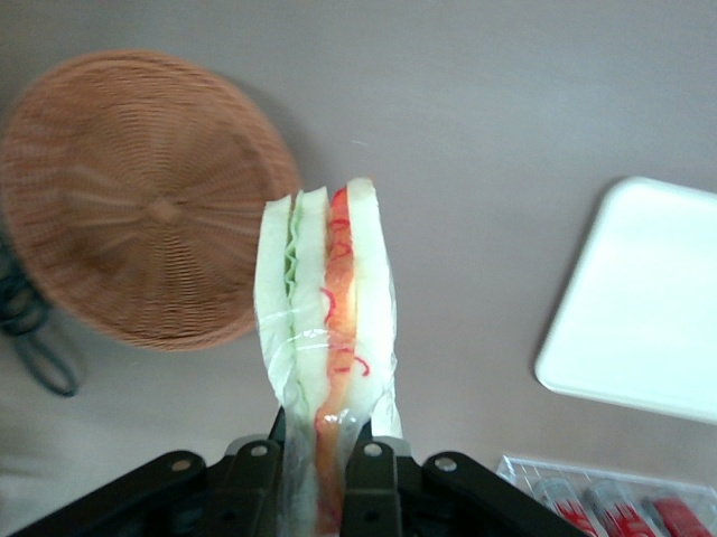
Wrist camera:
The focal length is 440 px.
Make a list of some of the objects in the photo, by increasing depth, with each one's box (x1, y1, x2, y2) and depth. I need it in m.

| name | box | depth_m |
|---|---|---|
| brown wicker basket | [0, 50, 299, 350] | 0.448 |
| white plastic tray | [536, 178, 717, 423] | 0.513 |
| red labeled tube | [586, 480, 657, 537] | 0.566 |
| red labeled tube | [644, 490, 713, 537] | 0.574 |

